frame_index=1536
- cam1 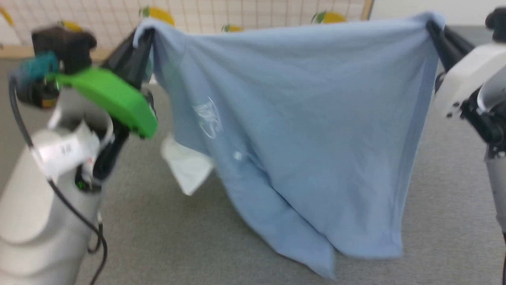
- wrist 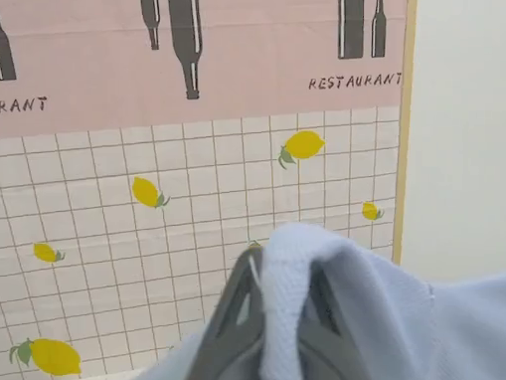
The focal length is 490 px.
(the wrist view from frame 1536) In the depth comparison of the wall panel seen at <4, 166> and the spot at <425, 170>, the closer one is the wall panel seen at <4, 166>.
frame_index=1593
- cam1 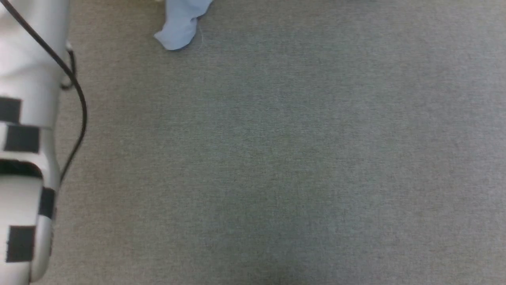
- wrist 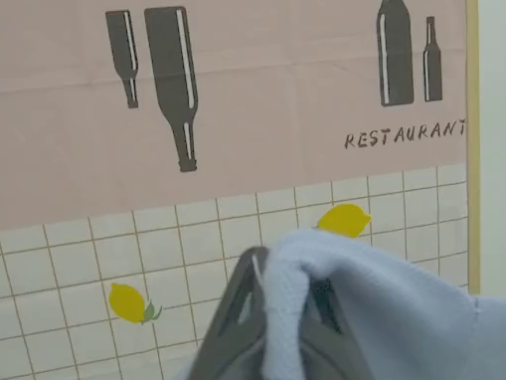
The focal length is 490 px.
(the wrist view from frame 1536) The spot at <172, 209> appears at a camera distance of 33.1 inches.
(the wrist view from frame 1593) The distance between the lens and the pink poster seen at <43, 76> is 20.6 inches.
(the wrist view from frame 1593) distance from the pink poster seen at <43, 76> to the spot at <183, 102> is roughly 5.8 inches
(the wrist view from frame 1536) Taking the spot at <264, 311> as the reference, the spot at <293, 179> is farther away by 31.2 inches.
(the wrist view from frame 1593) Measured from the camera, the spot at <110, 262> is 22.3 inches away.
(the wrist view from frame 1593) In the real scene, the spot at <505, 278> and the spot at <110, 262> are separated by 29.0 inches, point to point.
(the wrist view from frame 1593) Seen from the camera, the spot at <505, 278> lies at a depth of 35.6 inches.
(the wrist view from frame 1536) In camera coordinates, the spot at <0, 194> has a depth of 30.3 inches.
